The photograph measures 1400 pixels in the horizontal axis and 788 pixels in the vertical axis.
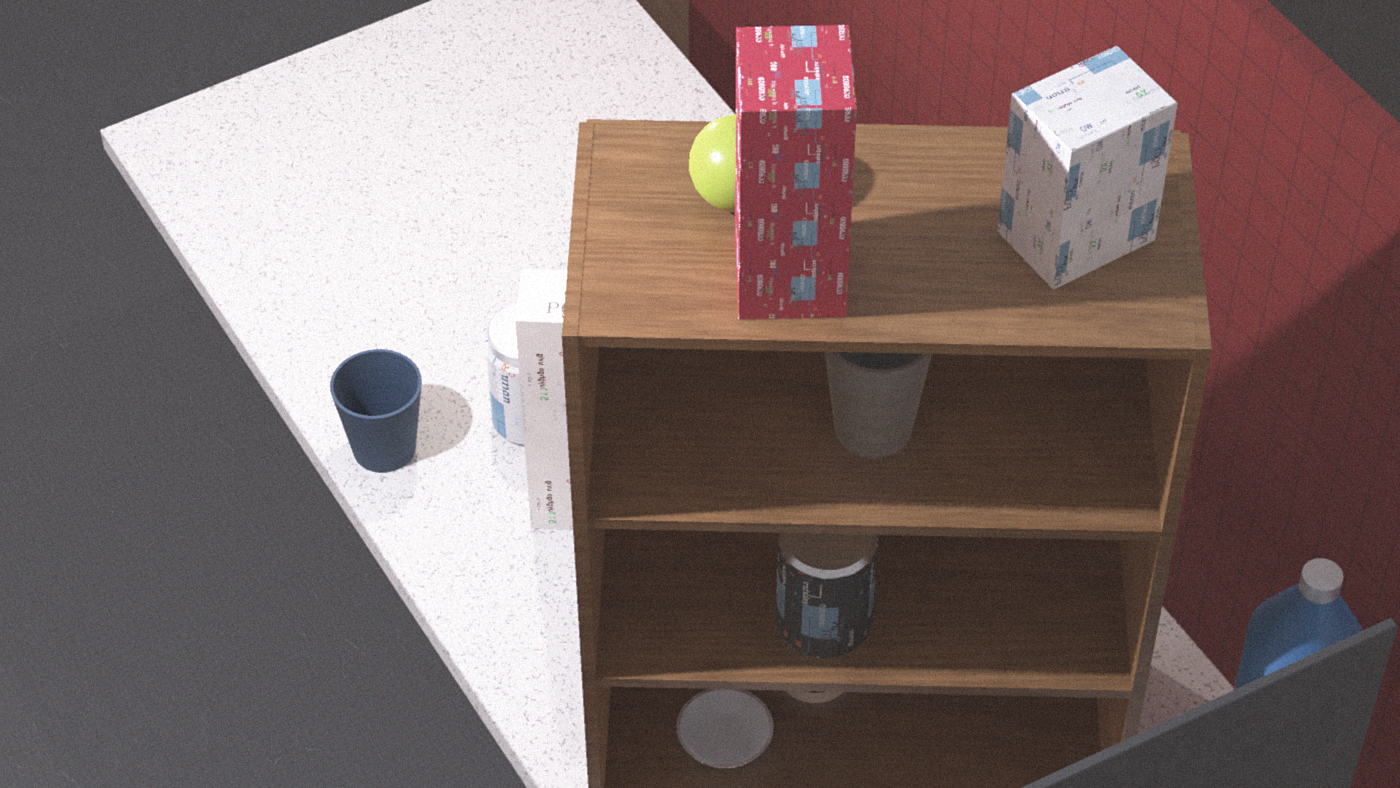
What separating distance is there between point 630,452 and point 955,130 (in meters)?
0.329

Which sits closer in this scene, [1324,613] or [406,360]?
[1324,613]

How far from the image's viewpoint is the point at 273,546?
3.406 metres

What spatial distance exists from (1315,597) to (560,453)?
67.5 cm

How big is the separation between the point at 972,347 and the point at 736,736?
604 mm

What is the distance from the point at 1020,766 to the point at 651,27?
0.958 meters

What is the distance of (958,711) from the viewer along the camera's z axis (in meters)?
2.462

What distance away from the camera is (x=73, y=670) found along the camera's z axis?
3293 millimetres

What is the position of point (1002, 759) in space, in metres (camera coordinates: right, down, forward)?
(0.248, 0.300, 2.431)

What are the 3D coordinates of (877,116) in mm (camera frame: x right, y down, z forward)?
(178, -279, 2971)

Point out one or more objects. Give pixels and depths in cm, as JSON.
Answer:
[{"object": "cup", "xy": [378, 407], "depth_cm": 266.2}, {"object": "bowl", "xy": [724, 727], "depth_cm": 244.8}]

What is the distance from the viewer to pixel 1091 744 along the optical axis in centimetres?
244.0

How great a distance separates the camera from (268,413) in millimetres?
3536

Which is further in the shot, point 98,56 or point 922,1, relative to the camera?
point 98,56

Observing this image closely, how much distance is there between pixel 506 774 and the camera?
3.202 meters

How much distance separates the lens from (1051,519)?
2.098 meters

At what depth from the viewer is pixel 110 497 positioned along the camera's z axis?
345.3 cm

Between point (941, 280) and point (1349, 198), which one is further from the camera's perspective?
point (1349, 198)
